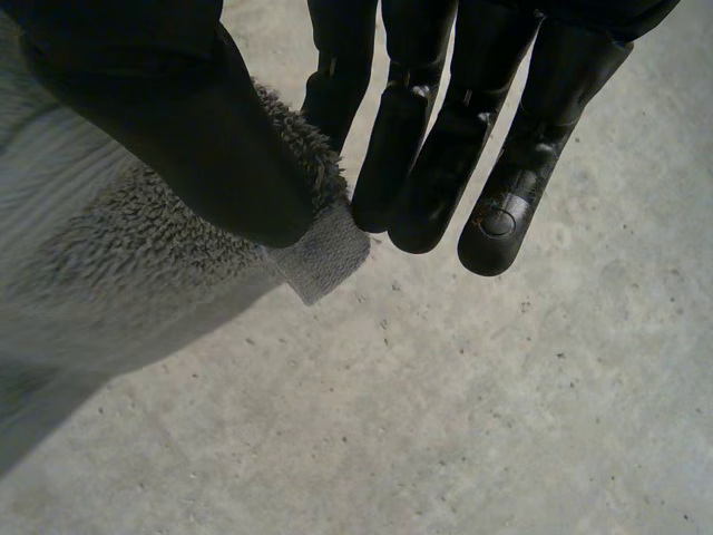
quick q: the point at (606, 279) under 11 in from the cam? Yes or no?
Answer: No.
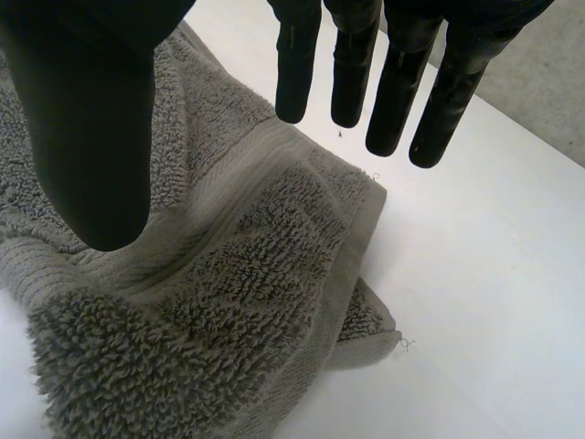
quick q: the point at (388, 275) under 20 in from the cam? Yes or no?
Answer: Yes.
